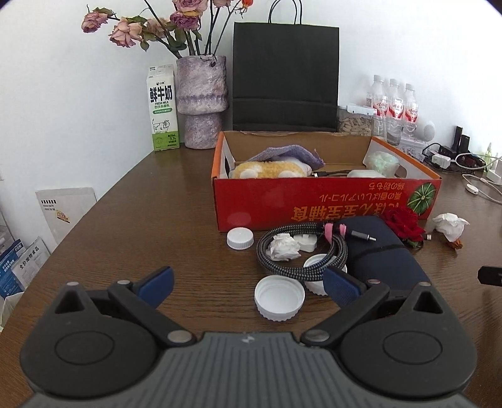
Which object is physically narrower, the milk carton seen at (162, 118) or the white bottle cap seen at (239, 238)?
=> the white bottle cap
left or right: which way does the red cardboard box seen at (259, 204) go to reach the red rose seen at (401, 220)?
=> right
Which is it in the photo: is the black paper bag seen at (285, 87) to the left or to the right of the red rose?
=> left
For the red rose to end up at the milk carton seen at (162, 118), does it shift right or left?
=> left
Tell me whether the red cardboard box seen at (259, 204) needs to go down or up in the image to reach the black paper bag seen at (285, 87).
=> up
